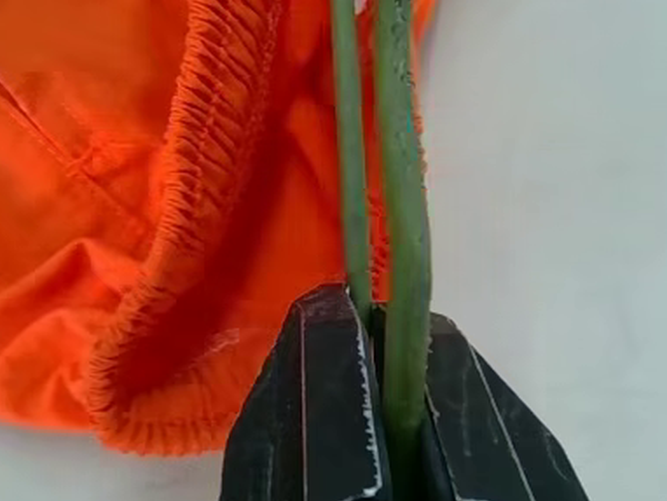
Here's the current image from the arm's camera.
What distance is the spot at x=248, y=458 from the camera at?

2.5in

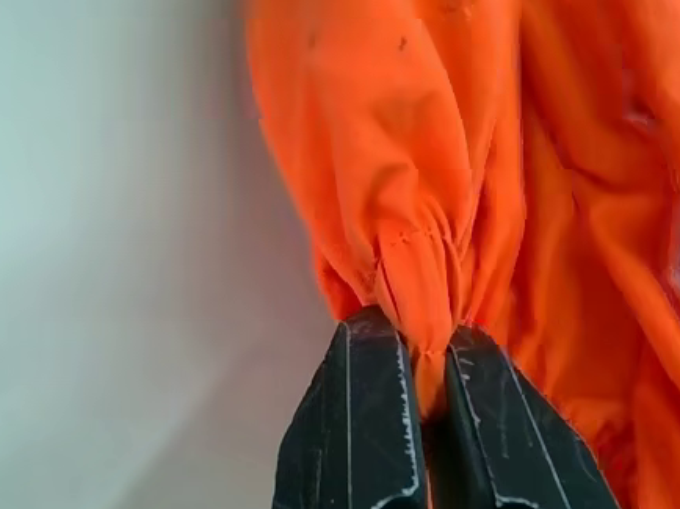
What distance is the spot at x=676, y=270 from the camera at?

4.8in

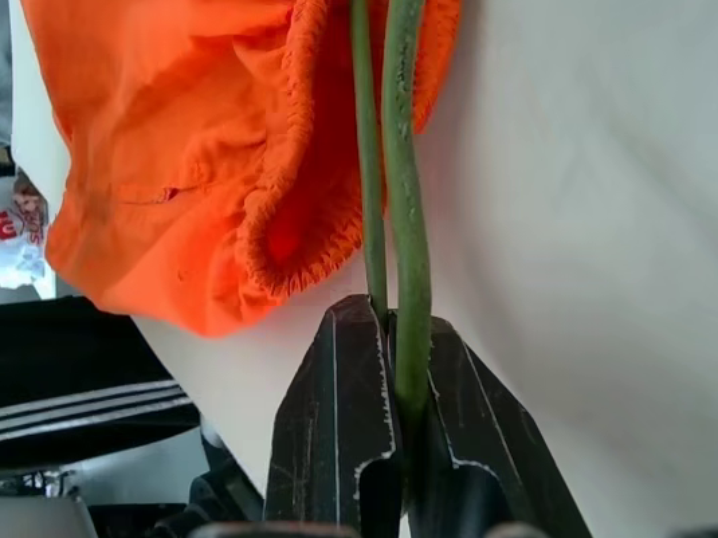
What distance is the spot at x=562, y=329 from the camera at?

4.2in

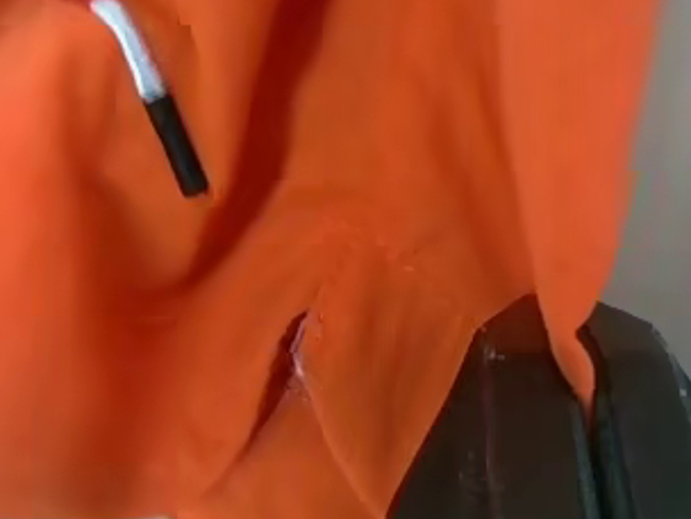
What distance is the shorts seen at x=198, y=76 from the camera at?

4.3in

